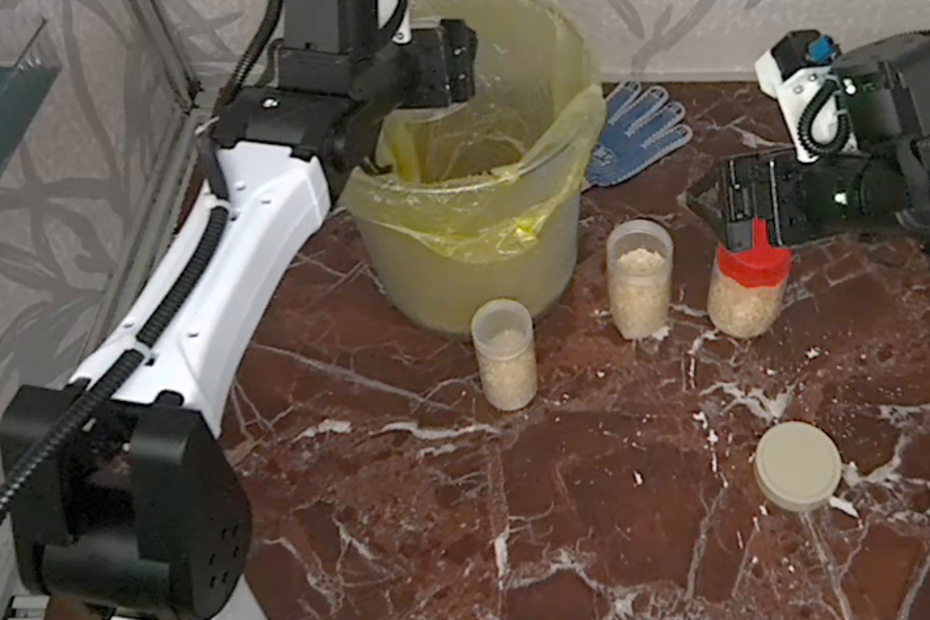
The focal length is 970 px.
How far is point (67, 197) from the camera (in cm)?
102.8
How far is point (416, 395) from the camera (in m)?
0.96
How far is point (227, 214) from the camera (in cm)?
54.1
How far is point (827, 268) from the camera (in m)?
1.06
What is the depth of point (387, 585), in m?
0.85
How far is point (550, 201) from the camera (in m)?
0.84
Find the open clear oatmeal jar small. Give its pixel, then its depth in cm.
(506, 351), 87.4 cm
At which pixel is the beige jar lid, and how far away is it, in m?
(798, 465), 0.896 m
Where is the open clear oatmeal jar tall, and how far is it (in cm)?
(639, 251), 97.9 cm
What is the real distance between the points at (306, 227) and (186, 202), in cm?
61.1
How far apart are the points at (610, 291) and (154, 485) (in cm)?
57.0
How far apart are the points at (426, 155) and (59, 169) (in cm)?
38.4
